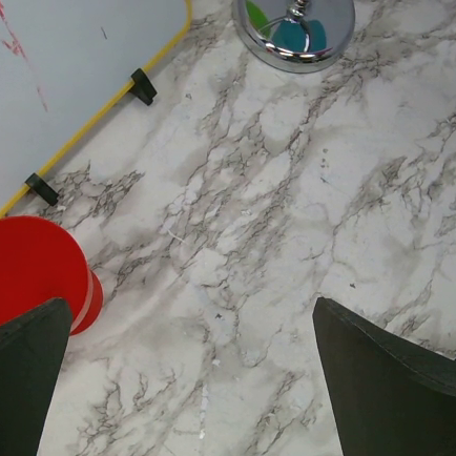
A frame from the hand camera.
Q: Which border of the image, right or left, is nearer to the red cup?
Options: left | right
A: left
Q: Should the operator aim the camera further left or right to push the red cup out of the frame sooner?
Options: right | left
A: right
